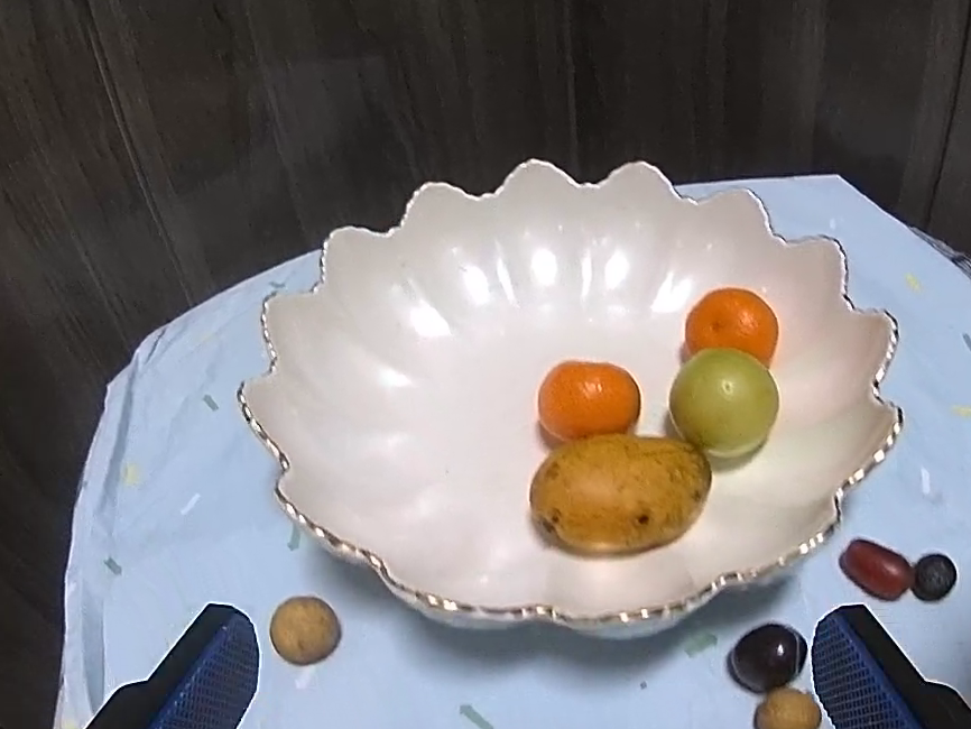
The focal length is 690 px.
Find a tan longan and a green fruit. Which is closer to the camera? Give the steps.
Tan longan: at (304, 630), depth ~ 24.4 cm
Green fruit: at (722, 400), depth ~ 27.9 cm
Compare the depths: 24.4 < 27.9
Closer to the camera: tan longan
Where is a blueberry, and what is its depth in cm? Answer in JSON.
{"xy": [935, 575], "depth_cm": 24.8}
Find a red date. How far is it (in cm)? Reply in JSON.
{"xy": [877, 564], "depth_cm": 25.3}
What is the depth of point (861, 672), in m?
0.090
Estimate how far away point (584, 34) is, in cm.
61.3
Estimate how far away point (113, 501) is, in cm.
30.6
